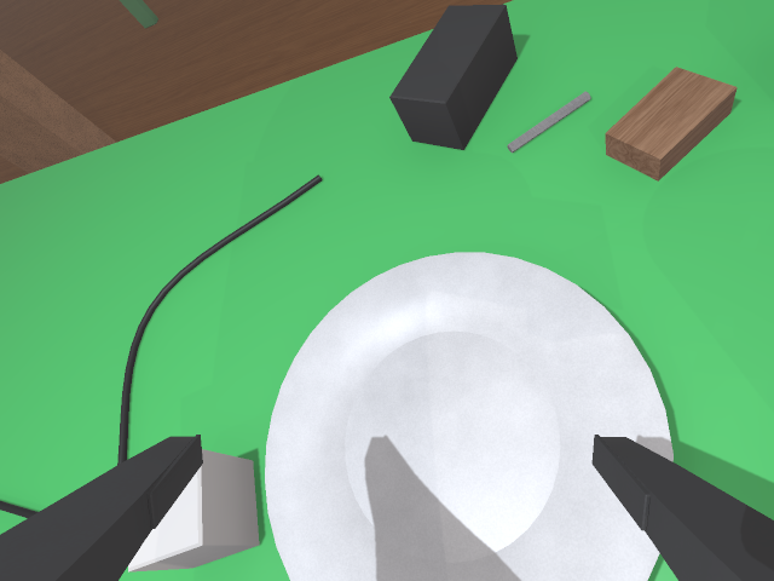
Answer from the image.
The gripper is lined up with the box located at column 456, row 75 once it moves 3.2 cm to the right and 13.3 cm up.
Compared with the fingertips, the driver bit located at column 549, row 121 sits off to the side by 8.3 cm to the right.
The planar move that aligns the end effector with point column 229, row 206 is 12.2 cm to the left and 6.4 cm up.
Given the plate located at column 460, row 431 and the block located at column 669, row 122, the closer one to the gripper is the plate.
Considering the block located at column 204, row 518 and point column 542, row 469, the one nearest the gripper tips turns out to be point column 542, row 469.
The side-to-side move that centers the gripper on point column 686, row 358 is 11.3 cm to the right.
